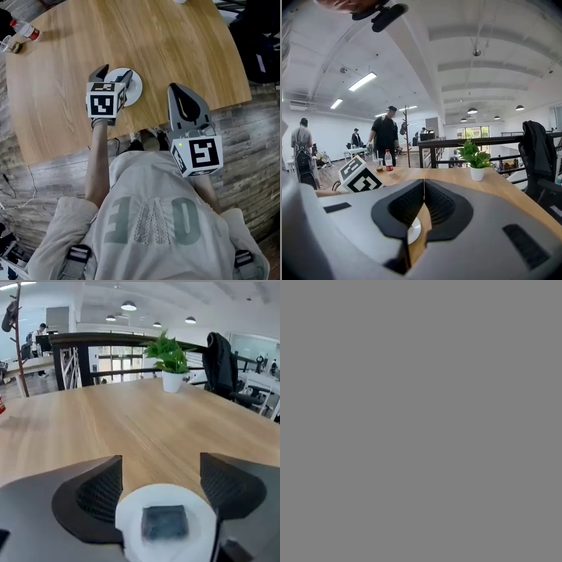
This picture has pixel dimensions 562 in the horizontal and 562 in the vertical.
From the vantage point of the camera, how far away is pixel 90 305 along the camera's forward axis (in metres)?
4.266

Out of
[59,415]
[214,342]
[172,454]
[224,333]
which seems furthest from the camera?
[224,333]

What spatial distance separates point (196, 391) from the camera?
1.873ft

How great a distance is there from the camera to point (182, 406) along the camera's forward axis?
1.416 feet

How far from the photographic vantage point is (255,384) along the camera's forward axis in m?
1.036

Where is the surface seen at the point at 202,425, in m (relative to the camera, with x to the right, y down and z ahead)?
(0.190, 0.017, 0.334)

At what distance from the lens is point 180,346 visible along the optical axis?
0.787 metres

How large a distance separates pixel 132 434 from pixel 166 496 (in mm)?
171

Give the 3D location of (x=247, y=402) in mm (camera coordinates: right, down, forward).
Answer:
(768, -113, 638)

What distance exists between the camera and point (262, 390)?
78.3 cm

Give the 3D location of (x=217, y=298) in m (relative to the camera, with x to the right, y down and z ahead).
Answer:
(3.371, -5.609, 2.840)

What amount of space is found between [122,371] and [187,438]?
25.35 inches

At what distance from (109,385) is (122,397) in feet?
0.549

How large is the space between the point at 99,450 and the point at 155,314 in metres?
8.930

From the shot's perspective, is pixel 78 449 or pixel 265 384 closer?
pixel 78 449

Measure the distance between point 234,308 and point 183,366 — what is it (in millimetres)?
6650

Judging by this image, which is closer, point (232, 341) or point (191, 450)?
point (191, 450)

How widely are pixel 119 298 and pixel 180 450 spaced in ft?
23.724

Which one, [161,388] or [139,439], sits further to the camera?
[161,388]

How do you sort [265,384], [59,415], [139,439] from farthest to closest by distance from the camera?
[265,384], [59,415], [139,439]

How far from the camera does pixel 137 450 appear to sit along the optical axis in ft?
0.879

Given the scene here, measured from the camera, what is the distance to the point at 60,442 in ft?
0.901

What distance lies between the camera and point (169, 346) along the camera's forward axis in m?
0.436
